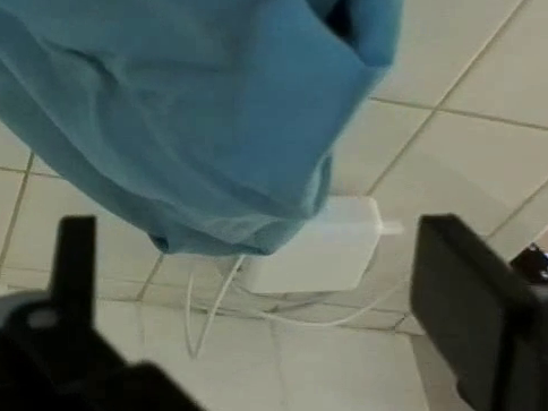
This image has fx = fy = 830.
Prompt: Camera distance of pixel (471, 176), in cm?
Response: ~57.6 cm

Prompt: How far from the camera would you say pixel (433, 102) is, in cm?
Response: ~51.1 cm

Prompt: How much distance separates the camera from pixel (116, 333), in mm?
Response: ~630 mm

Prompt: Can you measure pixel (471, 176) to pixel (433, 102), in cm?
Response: ~8.4 cm

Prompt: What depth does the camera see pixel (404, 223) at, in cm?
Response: ~61.1 cm

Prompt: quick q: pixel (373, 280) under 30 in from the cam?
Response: Yes

